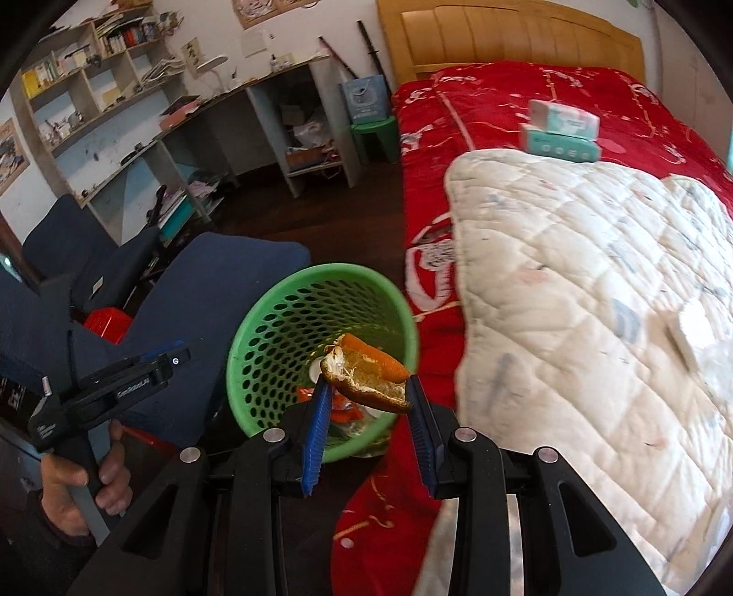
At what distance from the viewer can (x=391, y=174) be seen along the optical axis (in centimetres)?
144.1

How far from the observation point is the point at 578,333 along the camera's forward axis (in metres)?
0.168

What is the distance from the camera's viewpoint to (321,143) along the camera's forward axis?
4.351ft

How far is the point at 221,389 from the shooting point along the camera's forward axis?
15.63 inches

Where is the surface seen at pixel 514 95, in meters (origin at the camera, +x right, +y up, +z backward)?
(0.531, 0.773, -0.676)

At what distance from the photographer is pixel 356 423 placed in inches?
18.12

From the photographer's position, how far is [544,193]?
11.16 inches

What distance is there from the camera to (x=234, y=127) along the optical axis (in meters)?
1.582

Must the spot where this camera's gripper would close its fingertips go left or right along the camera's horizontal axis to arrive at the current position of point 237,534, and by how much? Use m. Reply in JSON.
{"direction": "left", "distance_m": 0.027}

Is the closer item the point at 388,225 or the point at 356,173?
the point at 388,225

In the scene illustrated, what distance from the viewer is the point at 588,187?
0.281 meters

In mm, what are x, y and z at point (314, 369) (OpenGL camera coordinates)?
(-101, -114, -545)

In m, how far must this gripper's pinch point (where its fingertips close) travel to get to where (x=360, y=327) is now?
0.379

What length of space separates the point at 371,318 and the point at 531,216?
296mm

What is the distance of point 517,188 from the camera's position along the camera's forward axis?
30.6cm

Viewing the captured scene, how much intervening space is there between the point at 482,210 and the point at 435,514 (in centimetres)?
32.2

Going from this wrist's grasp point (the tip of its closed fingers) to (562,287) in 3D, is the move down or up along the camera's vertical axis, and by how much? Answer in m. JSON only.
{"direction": "up", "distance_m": 0.057}

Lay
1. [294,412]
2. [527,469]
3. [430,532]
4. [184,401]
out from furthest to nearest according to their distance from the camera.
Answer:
[184,401] > [430,532] > [294,412] > [527,469]

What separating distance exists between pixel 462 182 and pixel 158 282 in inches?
28.00

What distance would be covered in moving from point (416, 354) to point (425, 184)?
0.366 m

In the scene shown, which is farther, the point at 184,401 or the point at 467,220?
the point at 184,401

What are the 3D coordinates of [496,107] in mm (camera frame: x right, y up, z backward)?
(357, 560, -559)

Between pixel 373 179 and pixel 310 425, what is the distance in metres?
1.584

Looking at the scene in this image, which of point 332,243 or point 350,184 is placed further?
point 350,184

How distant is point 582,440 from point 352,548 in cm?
20.6

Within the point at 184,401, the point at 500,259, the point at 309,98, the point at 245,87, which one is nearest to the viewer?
the point at 500,259

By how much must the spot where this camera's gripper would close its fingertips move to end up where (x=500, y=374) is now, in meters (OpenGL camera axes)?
(0.097, -0.009, -0.056)
